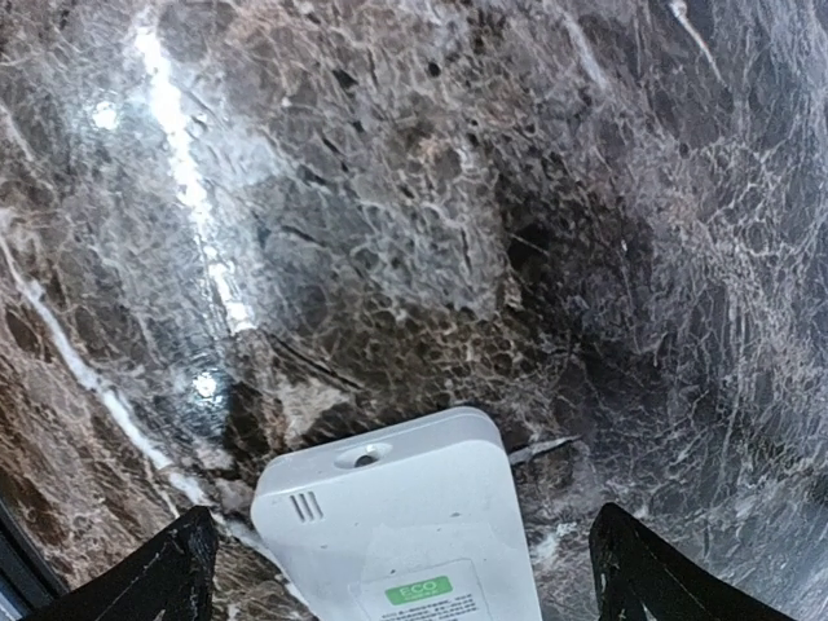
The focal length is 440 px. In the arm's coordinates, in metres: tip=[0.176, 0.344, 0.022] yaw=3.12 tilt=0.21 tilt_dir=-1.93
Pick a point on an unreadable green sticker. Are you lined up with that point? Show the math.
Unreadable green sticker: pixel (432, 588)
Where the gripper would land: (403, 536)
Offset right in the picture ≈ 0.006 m
Offset up in the picture ≈ -0.009 m
Picture right, in the arm's axes = (cos(yaw), sin(yaw)) = (cos(3.12), sin(3.12)) = (-1.000, 0.022)
Picture up, in the arm's axes = (-sin(yaw), cos(yaw)) = (-0.022, -1.000)
Move = offset right * picture right + offset up * picture up = 0.006 * (-1.000, 0.022) + (-0.009) * (-0.022, -1.000) = (-0.006, 0.009) m
Goal = tip + move = (0.176, 0.344) + (-0.006, 0.009) = (0.170, 0.353) m
Length of the move = sqrt((-0.006)^2 + 0.009^2) = 0.011 m
Lined up (within 0.02 m)? 0.011 < 0.02, so yes
